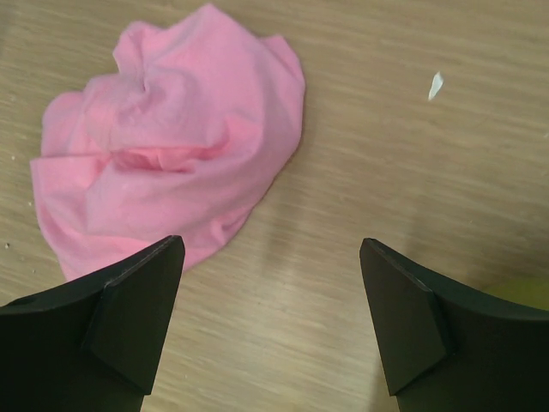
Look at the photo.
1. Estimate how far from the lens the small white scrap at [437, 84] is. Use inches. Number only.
13.5
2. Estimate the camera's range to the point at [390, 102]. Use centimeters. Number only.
34.6
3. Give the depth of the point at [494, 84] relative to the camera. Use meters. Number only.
0.336
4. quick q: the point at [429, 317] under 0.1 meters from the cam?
Yes
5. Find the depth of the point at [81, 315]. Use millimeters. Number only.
74
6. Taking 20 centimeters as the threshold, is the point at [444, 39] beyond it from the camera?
Yes
